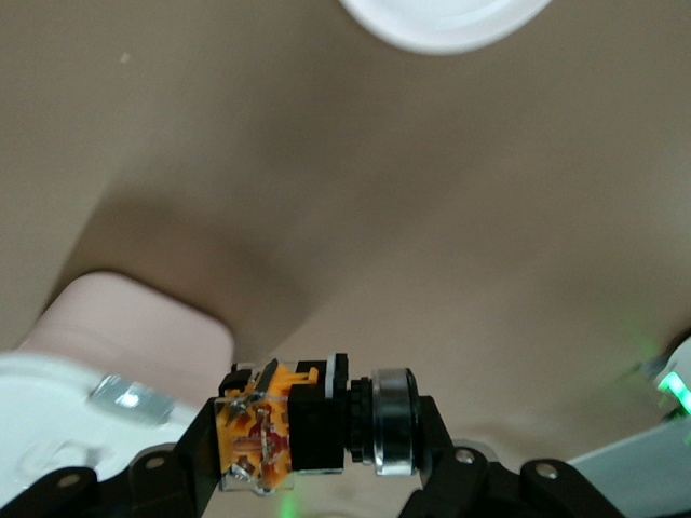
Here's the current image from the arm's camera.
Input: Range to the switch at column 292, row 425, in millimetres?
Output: 129
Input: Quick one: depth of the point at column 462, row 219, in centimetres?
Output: 41.8
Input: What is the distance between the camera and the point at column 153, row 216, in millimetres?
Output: 413
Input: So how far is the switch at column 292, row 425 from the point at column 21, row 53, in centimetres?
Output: 36.3
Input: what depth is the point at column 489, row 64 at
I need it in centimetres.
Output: 32.2
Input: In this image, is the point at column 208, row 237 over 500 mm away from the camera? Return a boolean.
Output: false
